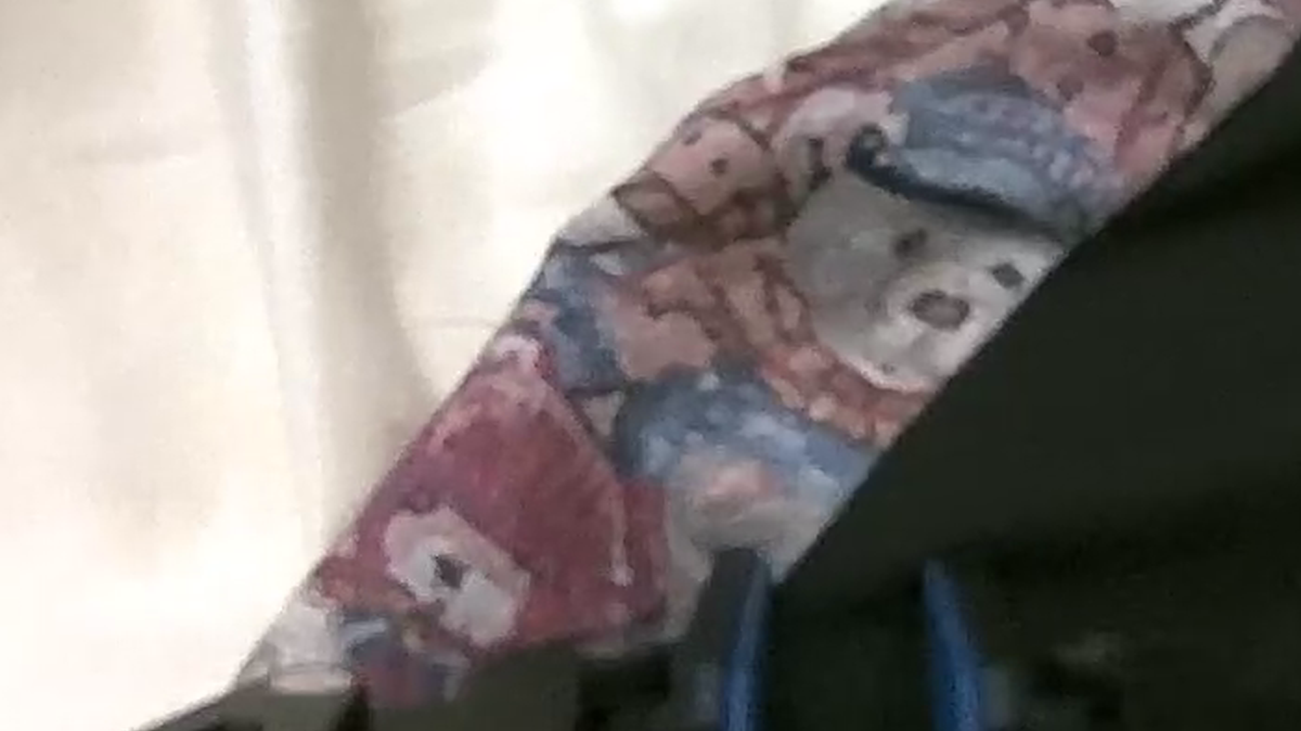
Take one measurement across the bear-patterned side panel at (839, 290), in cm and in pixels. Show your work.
True size ≈ 4.8 cm
Edge pixels: (674, 129), (940, 388)
Apparent size = √((940 − 674)² + (388 − 129)²) = 371 px
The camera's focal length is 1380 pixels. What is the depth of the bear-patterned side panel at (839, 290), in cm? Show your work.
Depth = focal length × true size ÷ apparent size = 1380 × 4.8 ÷ 371 = 17.9 cm
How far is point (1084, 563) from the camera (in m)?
0.16
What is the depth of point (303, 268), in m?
0.16
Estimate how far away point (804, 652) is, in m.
0.15
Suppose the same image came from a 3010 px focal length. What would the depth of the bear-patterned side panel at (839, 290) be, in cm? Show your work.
Depth = focal length × true size ÷ apparent size = 3010 × 4.8 ÷ 371 = 38.9 cm
